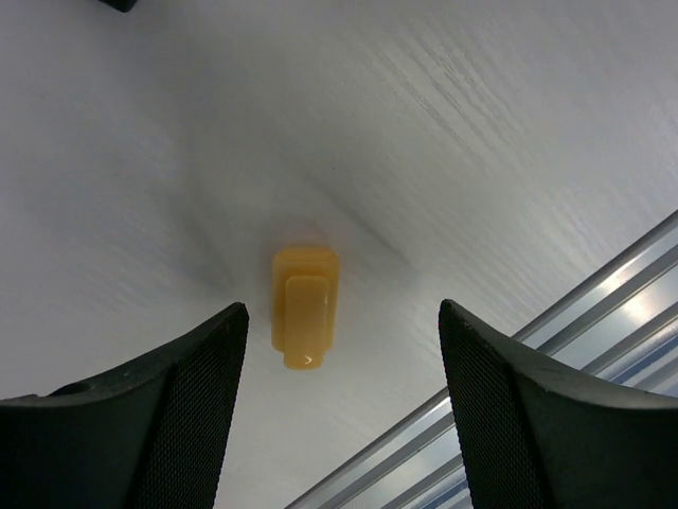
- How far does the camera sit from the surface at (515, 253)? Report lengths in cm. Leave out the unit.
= 16.6
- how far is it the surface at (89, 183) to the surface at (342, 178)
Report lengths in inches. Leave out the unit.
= 3.2
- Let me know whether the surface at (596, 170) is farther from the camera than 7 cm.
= Yep.
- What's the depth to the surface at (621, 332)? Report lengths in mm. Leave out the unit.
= 194
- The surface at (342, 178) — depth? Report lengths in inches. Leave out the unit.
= 5.6
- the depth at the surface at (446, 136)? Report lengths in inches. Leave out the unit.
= 5.5
